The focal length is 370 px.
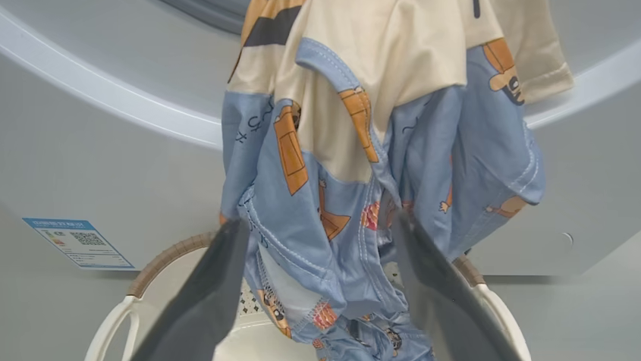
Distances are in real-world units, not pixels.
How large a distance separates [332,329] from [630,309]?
1.415ft

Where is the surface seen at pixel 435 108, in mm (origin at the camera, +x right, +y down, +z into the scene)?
(58, -37, 191)

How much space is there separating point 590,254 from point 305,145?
14.13 inches

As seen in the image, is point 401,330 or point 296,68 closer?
point 296,68

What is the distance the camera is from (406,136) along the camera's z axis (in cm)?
20.5

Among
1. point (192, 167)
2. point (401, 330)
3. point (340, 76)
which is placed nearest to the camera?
point (340, 76)

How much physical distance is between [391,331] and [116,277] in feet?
1.100

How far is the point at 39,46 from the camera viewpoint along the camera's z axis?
219 millimetres

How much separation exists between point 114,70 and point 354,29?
158 millimetres

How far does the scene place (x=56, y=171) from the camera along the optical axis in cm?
29.5

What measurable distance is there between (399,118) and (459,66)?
0.038 metres

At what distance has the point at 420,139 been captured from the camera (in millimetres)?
203

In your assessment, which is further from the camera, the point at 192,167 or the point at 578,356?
the point at 578,356

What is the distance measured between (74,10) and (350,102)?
0.578ft

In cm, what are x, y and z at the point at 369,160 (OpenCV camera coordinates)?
(2.6, -1.1, 19.8)

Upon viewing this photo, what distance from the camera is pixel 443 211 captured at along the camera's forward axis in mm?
220

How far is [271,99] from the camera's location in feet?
0.690

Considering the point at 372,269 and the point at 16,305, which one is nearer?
the point at 372,269

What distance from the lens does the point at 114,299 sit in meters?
0.441

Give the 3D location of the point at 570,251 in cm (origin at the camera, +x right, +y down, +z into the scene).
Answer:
(25.5, 7.2, 38.2)

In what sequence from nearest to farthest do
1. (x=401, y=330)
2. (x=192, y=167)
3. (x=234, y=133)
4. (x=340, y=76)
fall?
1. (x=340, y=76)
2. (x=234, y=133)
3. (x=192, y=167)
4. (x=401, y=330)

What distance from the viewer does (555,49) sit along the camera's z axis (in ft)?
0.706

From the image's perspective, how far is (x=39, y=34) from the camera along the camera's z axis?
21.7cm
